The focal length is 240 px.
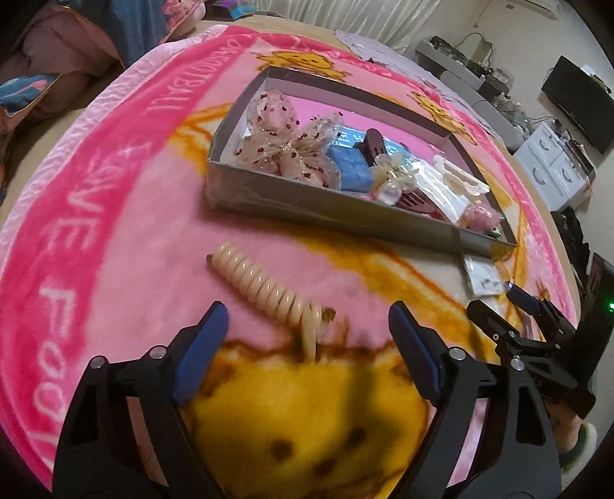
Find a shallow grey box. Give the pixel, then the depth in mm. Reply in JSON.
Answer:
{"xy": [307, 200], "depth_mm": 140}

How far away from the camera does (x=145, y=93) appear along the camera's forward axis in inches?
8.26

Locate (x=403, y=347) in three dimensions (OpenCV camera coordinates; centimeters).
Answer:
(4.2, 4.4, 8.9)

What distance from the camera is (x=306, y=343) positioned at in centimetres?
10.8

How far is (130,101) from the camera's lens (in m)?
0.197

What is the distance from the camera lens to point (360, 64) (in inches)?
19.19

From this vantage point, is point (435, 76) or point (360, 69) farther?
point (435, 76)

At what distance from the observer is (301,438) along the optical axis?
0.086m

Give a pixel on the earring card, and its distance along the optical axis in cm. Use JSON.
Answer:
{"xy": [484, 275], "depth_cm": 17.8}

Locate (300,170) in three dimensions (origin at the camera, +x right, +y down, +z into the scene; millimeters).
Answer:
(-4, -52, 160)

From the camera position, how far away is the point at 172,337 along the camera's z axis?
10.0cm

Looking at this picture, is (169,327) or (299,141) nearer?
(169,327)

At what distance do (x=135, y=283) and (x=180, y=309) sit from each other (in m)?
0.032

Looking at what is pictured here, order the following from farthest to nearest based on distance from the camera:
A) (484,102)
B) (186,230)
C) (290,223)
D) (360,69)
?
(484,102) → (360,69) → (290,223) → (186,230)

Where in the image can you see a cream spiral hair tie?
(265, 292)

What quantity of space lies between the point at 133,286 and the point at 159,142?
0.457ft

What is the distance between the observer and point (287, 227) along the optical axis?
0.156 meters

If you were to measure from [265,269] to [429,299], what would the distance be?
0.121m

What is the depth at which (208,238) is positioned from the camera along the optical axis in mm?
137

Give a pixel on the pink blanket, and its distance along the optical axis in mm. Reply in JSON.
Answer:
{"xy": [127, 246], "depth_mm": 116}

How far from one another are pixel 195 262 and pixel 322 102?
0.273 meters
